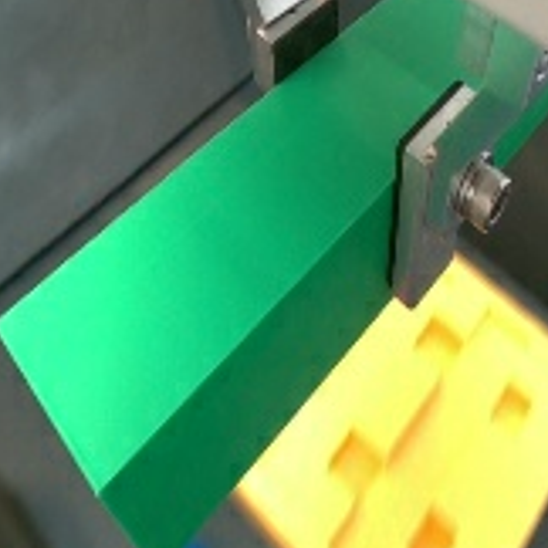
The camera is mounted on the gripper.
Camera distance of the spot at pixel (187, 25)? 618 millimetres
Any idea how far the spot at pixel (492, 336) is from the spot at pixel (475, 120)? 333 millimetres
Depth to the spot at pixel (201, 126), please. 638 millimetres
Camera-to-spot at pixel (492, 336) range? 418 millimetres
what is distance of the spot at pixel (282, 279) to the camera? 112 millimetres
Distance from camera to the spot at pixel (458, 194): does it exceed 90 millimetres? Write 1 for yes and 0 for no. 1
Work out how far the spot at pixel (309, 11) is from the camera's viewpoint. 144 millimetres
